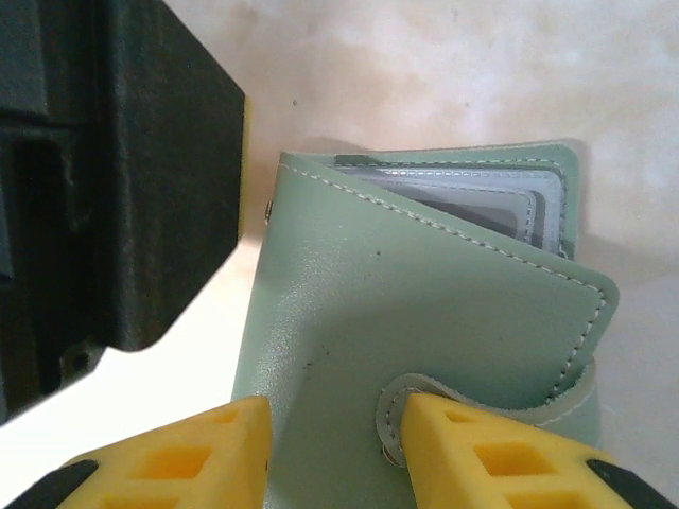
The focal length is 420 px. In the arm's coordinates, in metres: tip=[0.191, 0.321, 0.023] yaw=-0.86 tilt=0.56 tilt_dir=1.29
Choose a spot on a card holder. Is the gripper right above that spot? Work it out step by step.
Card holder: pixel (423, 309)
Going straight down, the gripper lands at: (347, 411)
Gap right in the image ≈ 0.017 m
Gap up in the image ≈ 0.025 m
Image right, in the arm's axes = (cos(yaw), sin(yaw)) = (cos(-0.86), sin(-0.86)) = (0.652, -0.758)
Image up, in the arm's axes = (-sin(yaw), cos(yaw)) = (0.758, 0.652)
Move = gap right × image right + gap up × image up = 0.017 × (0.652, -0.758) + 0.025 × (0.758, 0.652) = (0.030, 0.003) m
Goal = tip + move = (0.191, 0.321) + (0.030, 0.003) = (0.221, 0.324) m
Distance to move = √(0.030² + 0.003²) = 0.030 m
Lined up (within 0.02 m)? 0.030 ≥ 0.02, so no
